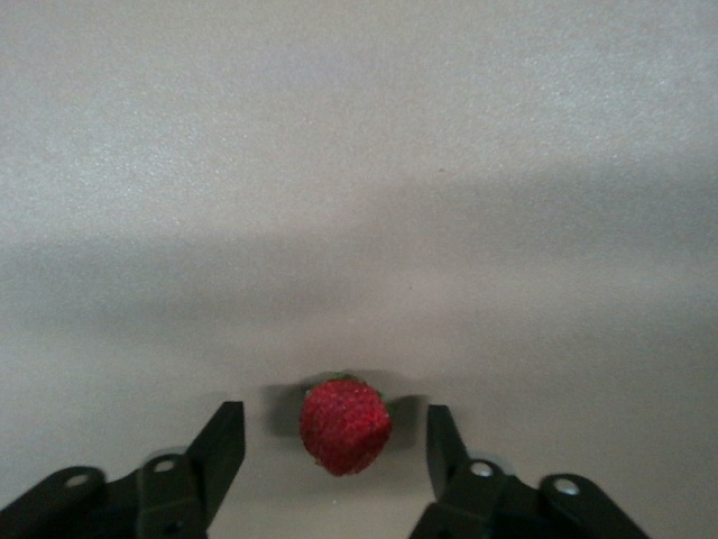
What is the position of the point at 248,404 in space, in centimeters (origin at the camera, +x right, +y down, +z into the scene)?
(-4.3, 4.9, 16.4)

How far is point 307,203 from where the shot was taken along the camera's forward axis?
14.8 centimetres

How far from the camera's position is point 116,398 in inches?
6.52

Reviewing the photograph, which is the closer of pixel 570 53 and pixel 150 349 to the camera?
pixel 570 53

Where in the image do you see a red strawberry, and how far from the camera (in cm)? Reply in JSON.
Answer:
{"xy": [344, 425], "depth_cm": 13.6}

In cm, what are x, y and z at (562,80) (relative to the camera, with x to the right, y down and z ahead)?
(6.4, -6.2, 13.7)

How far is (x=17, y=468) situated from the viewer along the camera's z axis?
17.4cm

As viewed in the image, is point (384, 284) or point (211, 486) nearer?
point (211, 486)

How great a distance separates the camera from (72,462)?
17.2 cm

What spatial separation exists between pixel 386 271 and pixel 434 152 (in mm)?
43

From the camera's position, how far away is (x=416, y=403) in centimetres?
16.0

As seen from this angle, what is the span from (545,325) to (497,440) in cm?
4.7

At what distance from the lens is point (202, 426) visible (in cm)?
16.6

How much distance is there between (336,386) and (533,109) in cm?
11.1

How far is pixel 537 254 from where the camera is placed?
0.148m

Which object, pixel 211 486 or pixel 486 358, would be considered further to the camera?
pixel 486 358

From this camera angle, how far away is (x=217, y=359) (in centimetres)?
16.1

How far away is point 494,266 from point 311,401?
77 mm
